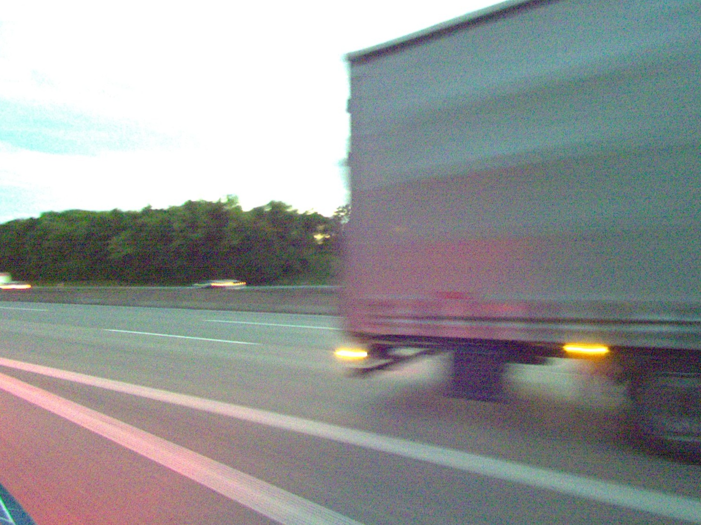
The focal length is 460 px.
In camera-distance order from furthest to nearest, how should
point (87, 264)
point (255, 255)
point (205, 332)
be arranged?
point (87, 264) > point (255, 255) > point (205, 332)

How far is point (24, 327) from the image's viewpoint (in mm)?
14673

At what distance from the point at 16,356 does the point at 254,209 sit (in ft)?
236

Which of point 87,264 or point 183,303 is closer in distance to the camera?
point 183,303

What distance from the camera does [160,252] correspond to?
72529 millimetres

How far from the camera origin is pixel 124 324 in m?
15.6

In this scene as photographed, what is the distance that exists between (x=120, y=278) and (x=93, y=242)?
821cm

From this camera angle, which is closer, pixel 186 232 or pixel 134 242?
pixel 186 232

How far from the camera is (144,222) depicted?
78102mm

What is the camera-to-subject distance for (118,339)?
11309mm

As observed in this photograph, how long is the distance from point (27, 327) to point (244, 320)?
6564mm

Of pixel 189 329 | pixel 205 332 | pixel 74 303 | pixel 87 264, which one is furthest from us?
pixel 87 264

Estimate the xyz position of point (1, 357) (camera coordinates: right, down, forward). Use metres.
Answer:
(-6.40, 1.69, 8.65)

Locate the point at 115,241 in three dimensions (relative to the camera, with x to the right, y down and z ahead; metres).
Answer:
(-38.10, -3.36, 75.82)

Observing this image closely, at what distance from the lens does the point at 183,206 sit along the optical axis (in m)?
74.4

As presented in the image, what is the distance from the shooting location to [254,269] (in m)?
69.2

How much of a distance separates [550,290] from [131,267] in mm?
81333

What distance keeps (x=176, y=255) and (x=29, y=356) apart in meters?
67.1

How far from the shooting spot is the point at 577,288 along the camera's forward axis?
152 inches

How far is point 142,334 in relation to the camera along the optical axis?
12043mm

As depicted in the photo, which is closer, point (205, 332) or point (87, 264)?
point (205, 332)

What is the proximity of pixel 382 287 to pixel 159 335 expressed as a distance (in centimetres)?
905

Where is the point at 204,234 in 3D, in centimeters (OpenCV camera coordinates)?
(-2188, -411, 6992)
